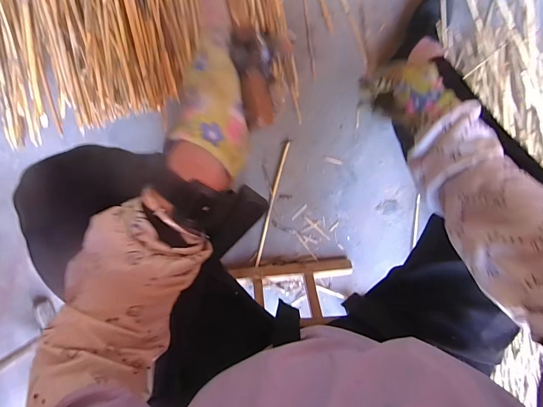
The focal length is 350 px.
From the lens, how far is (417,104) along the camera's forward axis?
16.21 inches

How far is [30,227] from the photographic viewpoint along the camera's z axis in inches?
12.23

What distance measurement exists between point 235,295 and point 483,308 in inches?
11.72

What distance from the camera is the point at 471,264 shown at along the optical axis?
0.38 m

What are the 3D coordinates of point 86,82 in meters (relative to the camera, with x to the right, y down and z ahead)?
(-0.317, -0.207, 0.602)

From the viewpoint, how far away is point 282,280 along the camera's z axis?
0.78 metres

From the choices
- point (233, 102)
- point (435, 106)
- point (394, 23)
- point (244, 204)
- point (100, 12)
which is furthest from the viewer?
point (394, 23)

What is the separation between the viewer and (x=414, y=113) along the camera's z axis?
1.360 ft

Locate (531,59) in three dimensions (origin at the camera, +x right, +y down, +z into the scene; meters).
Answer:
(0.493, -0.273, 0.665)

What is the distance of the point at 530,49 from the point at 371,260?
516 mm

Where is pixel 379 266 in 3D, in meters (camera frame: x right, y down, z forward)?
(0.247, 0.144, 0.801)

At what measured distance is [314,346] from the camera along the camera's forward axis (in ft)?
0.97

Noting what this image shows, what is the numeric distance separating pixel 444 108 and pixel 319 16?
453mm

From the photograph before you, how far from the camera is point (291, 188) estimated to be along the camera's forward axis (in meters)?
0.78

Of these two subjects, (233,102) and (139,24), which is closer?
(233,102)

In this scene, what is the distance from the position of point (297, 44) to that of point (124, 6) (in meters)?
0.33

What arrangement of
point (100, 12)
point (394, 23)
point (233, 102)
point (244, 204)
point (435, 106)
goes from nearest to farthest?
point (233, 102)
point (244, 204)
point (435, 106)
point (100, 12)
point (394, 23)

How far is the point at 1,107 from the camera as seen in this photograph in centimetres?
68.0

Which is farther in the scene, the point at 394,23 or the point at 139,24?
the point at 394,23

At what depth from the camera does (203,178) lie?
0.897 ft

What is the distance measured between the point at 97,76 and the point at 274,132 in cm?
34.1

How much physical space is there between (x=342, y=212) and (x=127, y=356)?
596 mm
